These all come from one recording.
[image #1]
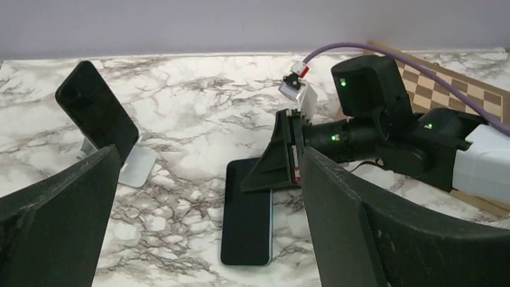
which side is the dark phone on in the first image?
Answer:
left
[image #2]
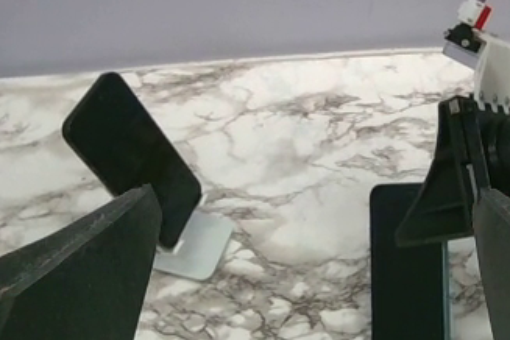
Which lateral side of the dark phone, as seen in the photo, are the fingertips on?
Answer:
right
